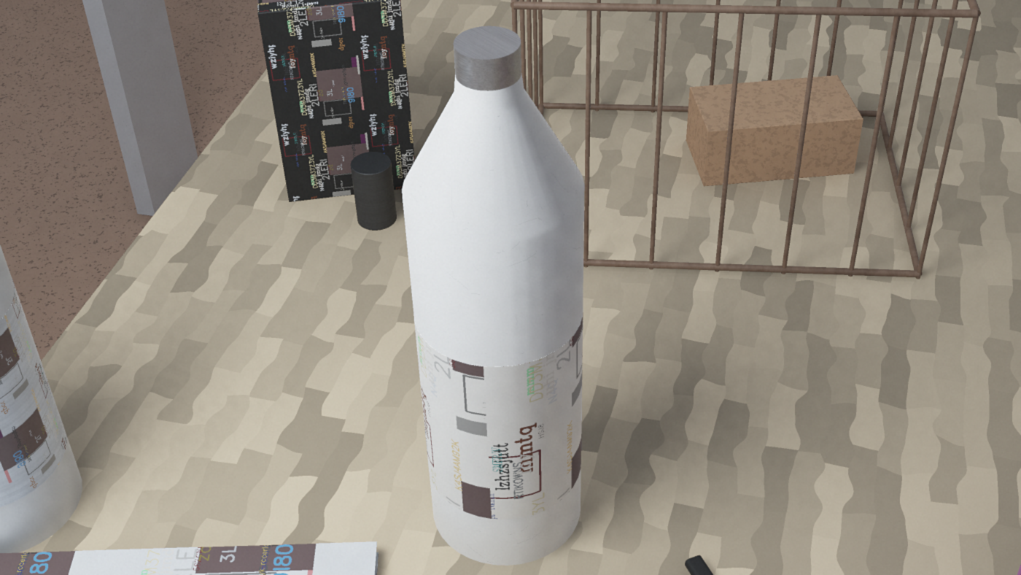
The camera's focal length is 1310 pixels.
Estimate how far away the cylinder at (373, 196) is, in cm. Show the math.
Real span ≈ 5.9 cm
Opposite edges: (369, 151), (377, 230)
Span in pixels = √((377 - 369)² + (230 - 151)²) = 79 px
Distance = focal length × real span / span in pixels = 1310 × 5.9 / 79 = 97.8 cm
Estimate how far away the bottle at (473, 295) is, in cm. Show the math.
Real span ≈ 8.5 cm
Opposite edges: (412, 295), (583, 295)
Span in pixels = 583 - 412 = 171 px
Distance = focal length × real span / span in pixels = 1310 × 8.5 / 171 = 65.1 cm
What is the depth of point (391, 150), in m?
1.01
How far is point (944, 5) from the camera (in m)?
1.24
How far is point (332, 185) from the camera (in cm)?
102.1
